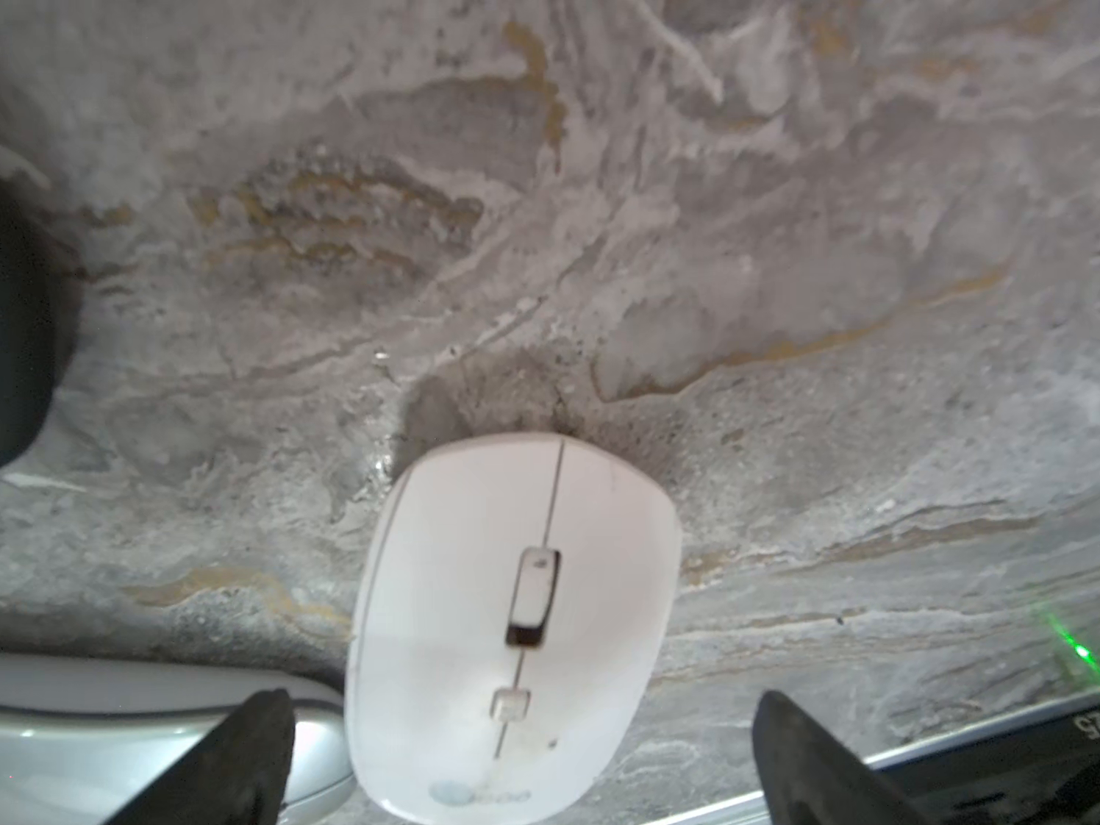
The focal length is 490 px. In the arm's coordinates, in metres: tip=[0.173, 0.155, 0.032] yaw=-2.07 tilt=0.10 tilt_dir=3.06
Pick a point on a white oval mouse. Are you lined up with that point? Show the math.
White oval mouse: at (553, 531)
Spot straight below the gripper: (523, 604)
Gap right in the image ≈ 0.005 m
Gap up in the image ≈ 0.035 m
Image right, in the arm's axes = (cos(yaw), sin(yaw)) = (cos(-2.07), sin(-2.07)) = (-0.479, -0.878)
Image up, in the arm's axes = (-sin(yaw), cos(yaw)) = (0.878, -0.479)
Move = gap right · image right + gap up · image up = 0.005 · (-0.479, -0.878) + 0.035 · (0.878, -0.479) = (0.028, -0.021) m
Target = tip + move = (0.173, 0.155) + (0.028, -0.021) = (0.201, 0.134) m
Distance to move = √(0.028² + (-0.021)²) = 0.035 m
Lined up (within 0.02 m)? 0.035 ≥ 0.02, so no
